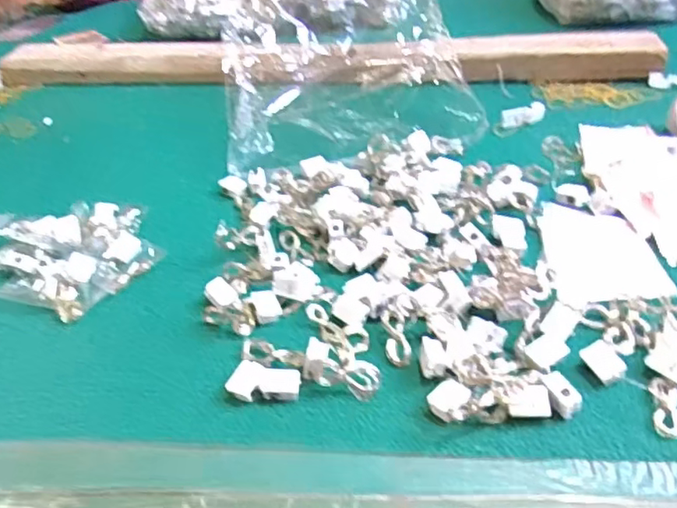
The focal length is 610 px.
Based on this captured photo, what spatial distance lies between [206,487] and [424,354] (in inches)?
7.20

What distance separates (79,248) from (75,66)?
0.523 metres

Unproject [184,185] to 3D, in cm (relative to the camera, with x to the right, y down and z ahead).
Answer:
(-18.1, -8.0, 70.7)

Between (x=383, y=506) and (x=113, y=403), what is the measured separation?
0.223m

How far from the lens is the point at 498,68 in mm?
848

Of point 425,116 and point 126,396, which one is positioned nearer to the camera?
point 126,396

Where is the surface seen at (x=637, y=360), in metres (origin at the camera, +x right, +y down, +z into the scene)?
(0.220, 0.078, 0.452)

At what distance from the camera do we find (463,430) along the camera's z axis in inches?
16.68

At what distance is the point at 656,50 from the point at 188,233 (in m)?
0.647

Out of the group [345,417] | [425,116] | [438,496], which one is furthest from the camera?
[425,116]

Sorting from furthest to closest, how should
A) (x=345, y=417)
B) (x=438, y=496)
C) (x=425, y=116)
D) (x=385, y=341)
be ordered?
(x=425, y=116), (x=385, y=341), (x=345, y=417), (x=438, y=496)

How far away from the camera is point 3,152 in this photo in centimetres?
81.6

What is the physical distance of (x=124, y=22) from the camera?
125.8 cm

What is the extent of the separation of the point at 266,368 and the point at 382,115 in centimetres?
45.0

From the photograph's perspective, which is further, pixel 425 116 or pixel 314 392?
pixel 425 116

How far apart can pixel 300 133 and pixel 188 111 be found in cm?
17.9

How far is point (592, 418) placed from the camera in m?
0.422

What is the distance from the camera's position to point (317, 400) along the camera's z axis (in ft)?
1.482

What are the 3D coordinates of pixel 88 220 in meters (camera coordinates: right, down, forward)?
(-0.261, -0.035, 0.629)

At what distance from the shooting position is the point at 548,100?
0.805 m

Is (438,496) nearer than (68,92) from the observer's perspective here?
Yes

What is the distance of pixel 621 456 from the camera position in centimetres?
40.1

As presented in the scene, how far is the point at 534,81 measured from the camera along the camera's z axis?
85.0 cm
